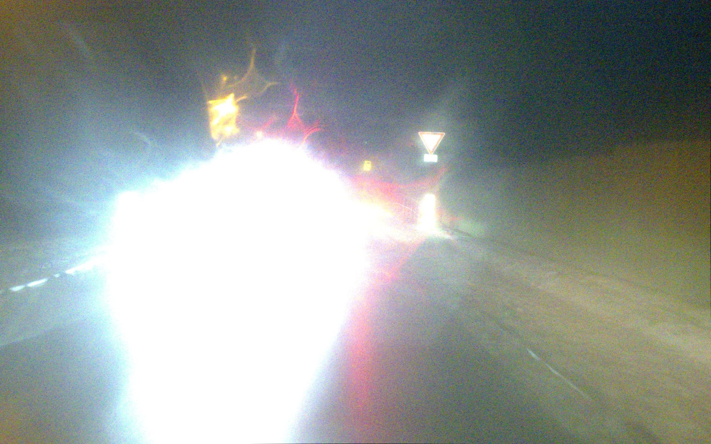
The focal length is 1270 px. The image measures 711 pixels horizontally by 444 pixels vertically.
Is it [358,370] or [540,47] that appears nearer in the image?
[358,370]

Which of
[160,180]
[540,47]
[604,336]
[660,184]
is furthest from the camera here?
[540,47]

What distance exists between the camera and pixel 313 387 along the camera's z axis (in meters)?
10.1

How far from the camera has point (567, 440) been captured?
791 cm

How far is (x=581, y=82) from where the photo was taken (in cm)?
4977

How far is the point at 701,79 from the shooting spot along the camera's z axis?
45.7 meters

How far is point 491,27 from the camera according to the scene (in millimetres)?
51797

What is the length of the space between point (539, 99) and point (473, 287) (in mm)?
35226

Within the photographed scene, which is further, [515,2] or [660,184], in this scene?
[515,2]

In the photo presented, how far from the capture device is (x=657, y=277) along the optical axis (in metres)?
17.4

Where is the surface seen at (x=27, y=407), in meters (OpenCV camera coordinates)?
(-2.27, 1.32, 8.87)

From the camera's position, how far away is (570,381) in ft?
33.1

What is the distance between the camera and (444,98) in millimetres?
40210

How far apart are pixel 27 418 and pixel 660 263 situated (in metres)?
11.0

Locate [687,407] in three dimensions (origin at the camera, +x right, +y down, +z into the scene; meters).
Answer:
(2.27, 1.28, 8.61)

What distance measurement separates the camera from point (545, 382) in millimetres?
10055

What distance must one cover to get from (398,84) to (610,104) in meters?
6.85

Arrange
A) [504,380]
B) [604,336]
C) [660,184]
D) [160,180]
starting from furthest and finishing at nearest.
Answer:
1. [160,180]
2. [660,184]
3. [604,336]
4. [504,380]

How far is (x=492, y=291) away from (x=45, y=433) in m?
11.4

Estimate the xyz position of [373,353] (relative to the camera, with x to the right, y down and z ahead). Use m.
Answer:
(0.20, 1.30, 12.23)

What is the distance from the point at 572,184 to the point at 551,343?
1257 centimetres

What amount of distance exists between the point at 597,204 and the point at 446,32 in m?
18.9

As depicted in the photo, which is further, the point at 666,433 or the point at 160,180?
the point at 160,180
